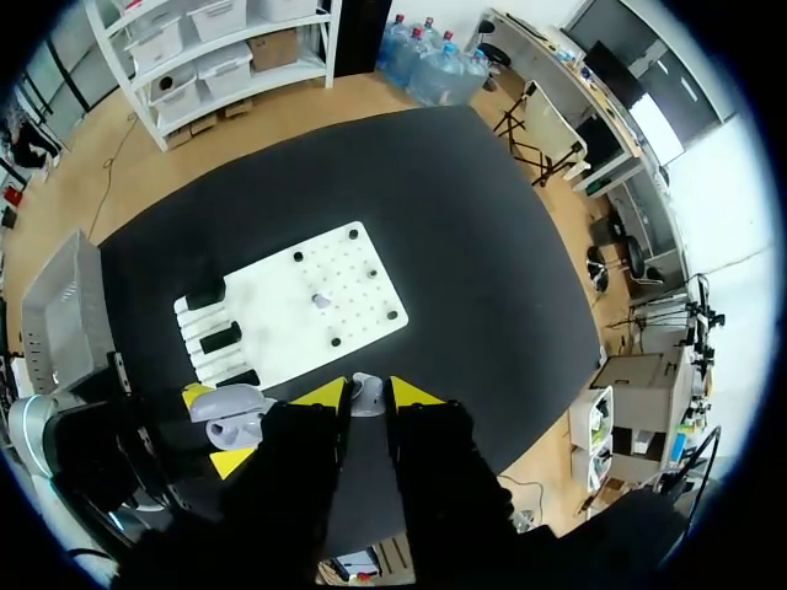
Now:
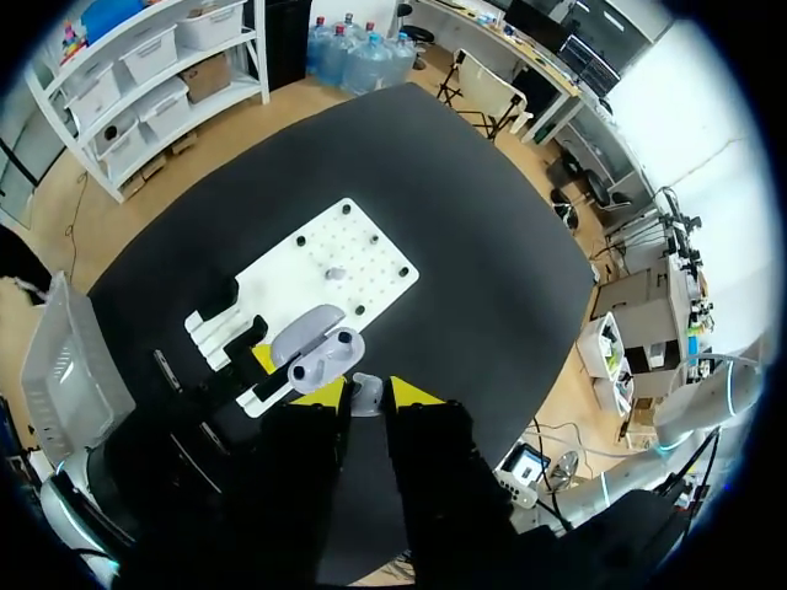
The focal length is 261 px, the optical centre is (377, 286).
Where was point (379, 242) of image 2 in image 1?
[376, 278]
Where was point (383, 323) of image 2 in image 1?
[358, 359]
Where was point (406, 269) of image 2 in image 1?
[395, 313]
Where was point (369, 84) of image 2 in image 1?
[435, 94]
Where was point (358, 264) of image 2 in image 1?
[349, 295]
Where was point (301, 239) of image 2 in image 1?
[299, 254]
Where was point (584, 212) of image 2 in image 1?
[616, 277]
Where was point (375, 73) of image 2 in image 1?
[443, 84]
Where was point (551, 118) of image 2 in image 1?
[608, 173]
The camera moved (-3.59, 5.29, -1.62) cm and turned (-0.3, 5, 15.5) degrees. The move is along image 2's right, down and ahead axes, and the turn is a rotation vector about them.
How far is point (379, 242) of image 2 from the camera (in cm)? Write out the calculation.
Match in image 1: (376, 278)
Lens distortion: small
With the camera's turn undone = (376, 278) rotated by (0.3, -5, -15.5) degrees = (351, 280)
Disparity in y = 280 − 242 = 38 px
Pixels from centre = 280 − 286 = -6 px
Depth = (focal length × move down − pixels from centre × move ahead) / disparity = (261 × 5.29 − (-6) × (-1.62)) / 38 = (1380.69 − 9.72) / 38 = 1370.97 / 38 = 36.1 cm
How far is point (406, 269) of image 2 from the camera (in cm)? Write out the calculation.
Match in image 1: (395, 313)
Lens distortion: small
With the camera's turn undone = (395, 313) rotated by (0.3, -5, -15.5) degrees = (379, 309)
Disparity in y = 309 − 269 = 40 px
Pixels from centre = 309 − 286 = 23 px
Depth = (focal length × move down − pixels from centre × move ahead) / disparity = (261 × 5.29 − 23 × (-1.62)) / 40 = (1380.69 − (-37.26)) / 40 = 1417.95 / 40 = 35.4 cm
